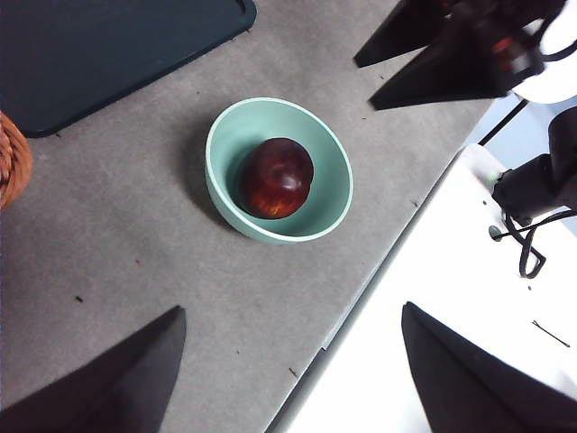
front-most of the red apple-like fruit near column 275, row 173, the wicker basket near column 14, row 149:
the wicker basket
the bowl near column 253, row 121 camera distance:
0.344 metres
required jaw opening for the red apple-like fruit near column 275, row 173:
0.059 metres
